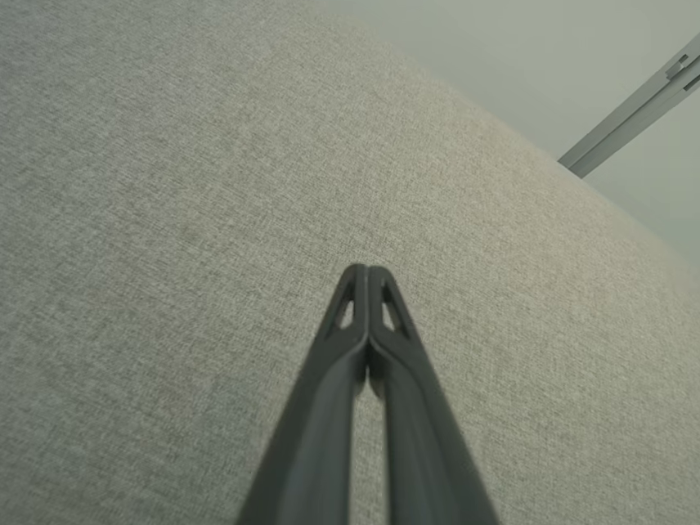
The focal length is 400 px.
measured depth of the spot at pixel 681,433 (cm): 24
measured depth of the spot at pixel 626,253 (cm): 34
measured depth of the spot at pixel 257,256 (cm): 17
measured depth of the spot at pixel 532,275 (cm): 25
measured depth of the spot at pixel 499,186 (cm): 29
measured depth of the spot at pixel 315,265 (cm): 18
